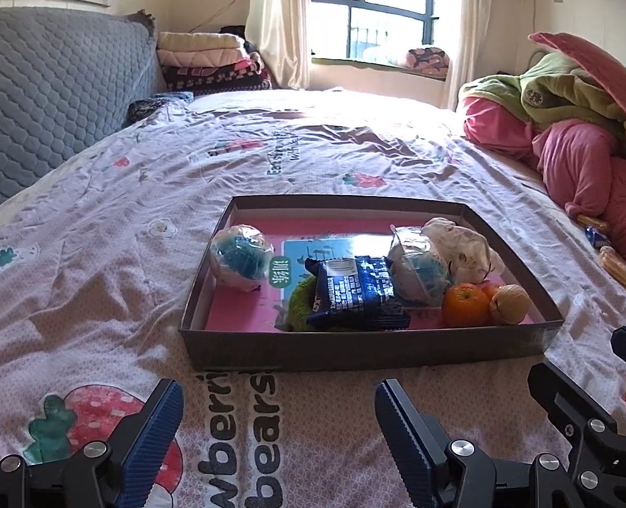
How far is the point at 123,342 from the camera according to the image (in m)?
0.220

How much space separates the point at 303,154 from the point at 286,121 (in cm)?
28.8

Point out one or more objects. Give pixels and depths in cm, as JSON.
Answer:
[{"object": "pink floor", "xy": [244, 314], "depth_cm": 24.5}, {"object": "pink printed sheet", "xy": [79, 307], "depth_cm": 23.4}, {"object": "dark blue snack pack", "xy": [358, 294], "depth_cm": 20.6}]

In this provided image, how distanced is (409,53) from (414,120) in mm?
2138

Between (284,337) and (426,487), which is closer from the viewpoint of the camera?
(426,487)

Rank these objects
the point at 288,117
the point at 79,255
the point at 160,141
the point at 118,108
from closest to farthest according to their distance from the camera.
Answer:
the point at 79,255
the point at 160,141
the point at 288,117
the point at 118,108

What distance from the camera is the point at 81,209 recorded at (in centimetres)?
38.8

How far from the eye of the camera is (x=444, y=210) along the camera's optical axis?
0.398m

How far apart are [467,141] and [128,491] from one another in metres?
1.057

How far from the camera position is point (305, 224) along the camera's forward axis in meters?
0.377

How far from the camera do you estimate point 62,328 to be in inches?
8.49

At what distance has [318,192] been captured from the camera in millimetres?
464

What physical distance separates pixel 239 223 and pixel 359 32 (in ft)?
11.692

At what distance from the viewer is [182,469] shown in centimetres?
13.8

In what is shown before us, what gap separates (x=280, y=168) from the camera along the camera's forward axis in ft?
1.735

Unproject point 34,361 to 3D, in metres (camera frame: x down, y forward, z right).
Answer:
(0.079, 0.176, -0.225)

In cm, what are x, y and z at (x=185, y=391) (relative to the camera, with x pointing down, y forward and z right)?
(8.6, 17.9, -8.1)

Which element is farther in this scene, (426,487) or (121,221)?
(121,221)
